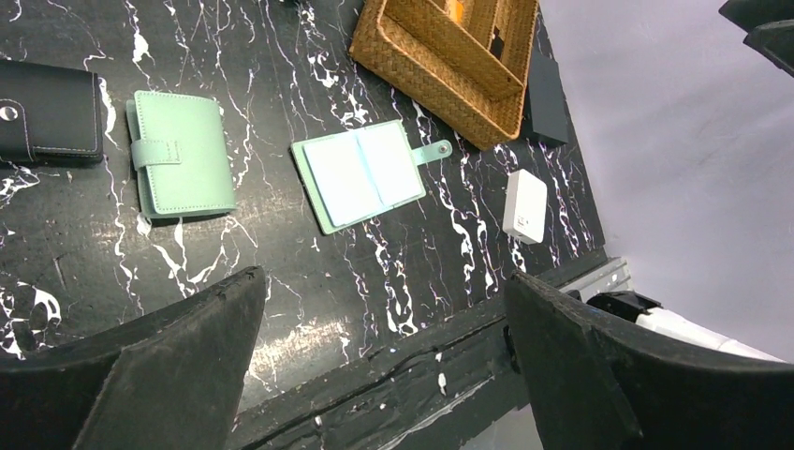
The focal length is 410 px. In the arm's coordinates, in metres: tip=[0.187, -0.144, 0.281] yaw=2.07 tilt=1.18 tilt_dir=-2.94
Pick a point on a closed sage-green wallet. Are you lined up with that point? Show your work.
Closed sage-green wallet: pixel (183, 155)
Going straight down, the gripper lands at: (213, 299)
Gap right in the image ≈ -0.042 m
Gap up in the image ≈ 0.119 m
Image right, in the arm's axes = (cos(yaw), sin(yaw)) = (cos(2.07), sin(2.07)) = (-0.479, 0.878)
Image up, in the arm's axes = (-sin(yaw), cos(yaw)) = (-0.878, -0.479)
Move = gap right * image right + gap up * image up = -0.042 * (-0.479, 0.878) + 0.119 * (-0.878, -0.479) = (-0.084, -0.094) m
New position = tip + move = (0.187, -0.144) + (-0.084, -0.094) = (0.103, -0.238) m
Length of the move = sqrt((-0.084)^2 + (-0.094)^2) = 0.126 m
Lined up (within 0.02 m)? 0.126 >= 0.02, so no
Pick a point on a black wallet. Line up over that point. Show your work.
Black wallet: pixel (51, 111)
Going straight down, the gripper lands at: (213, 299)
Gap right in the image ≈ -0.132 m
Gap up in the image ≈ 0.134 m
Image right, in the arm's axes = (cos(yaw), sin(yaw)) = (cos(2.07), sin(2.07)) = (-0.479, 0.878)
Image up, in the arm's axes = (-sin(yaw), cos(yaw)) = (-0.878, -0.479)
Move = gap right * image right + gap up * image up = -0.132 * (-0.479, 0.878) + 0.134 * (-0.878, -0.479) = (-0.054, -0.180) m
New position = tip + move = (0.187, -0.144) + (-0.054, -0.180) = (0.133, -0.324) m
Length of the move = sqrt((-0.054)^2 + (-0.180)^2) = 0.188 m
Already lined up (within 0.02 m)? 0.188 >= 0.02, so no
